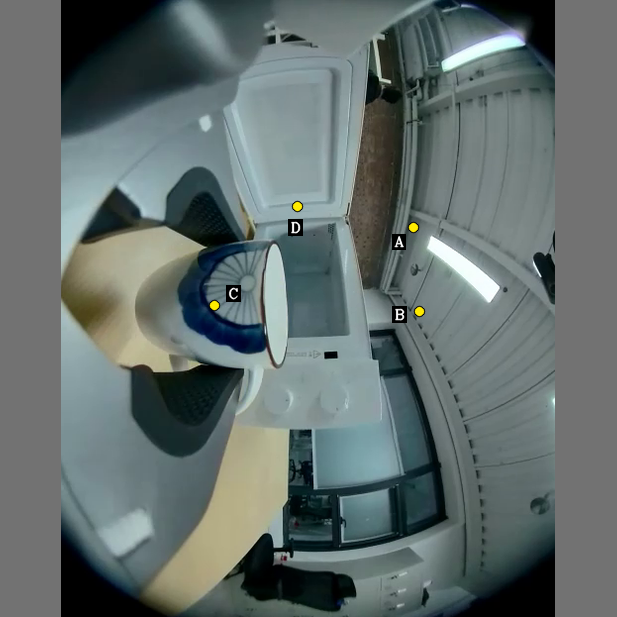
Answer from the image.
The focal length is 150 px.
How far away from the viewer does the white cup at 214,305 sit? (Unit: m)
0.06 m from the camera.
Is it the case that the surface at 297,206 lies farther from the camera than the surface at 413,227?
no
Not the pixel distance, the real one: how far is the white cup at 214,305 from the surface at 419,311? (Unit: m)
Somewhere around 3.23 m.
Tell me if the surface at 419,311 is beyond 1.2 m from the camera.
yes
